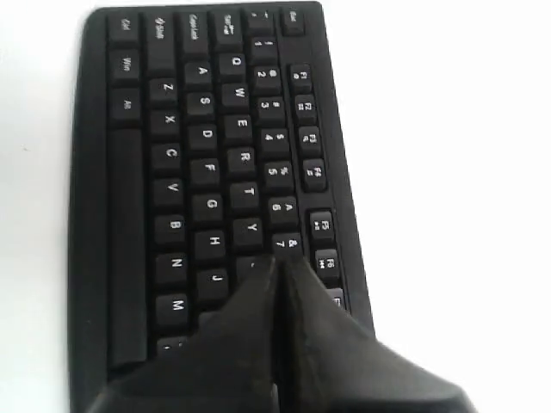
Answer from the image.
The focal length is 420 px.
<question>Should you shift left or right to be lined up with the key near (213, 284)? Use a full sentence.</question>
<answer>From the hand's current position, the key near (213, 284) is to the left.</answer>
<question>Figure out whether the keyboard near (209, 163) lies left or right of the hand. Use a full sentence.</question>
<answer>To reach the keyboard near (209, 163), the hand has to go left.</answer>
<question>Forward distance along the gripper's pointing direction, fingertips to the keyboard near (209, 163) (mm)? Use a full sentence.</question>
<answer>Depth-wise, along the approach, the keyboard near (209, 163) lies in front of the fingers by 111 millimeters.</answer>
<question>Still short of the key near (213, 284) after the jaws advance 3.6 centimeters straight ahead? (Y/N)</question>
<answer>Y</answer>
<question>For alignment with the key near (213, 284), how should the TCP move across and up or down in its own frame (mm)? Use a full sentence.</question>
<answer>To center the key near (213, 284) on the tool axis, the gripper moves 30 millimeters left and 40 millimeters down.</answer>
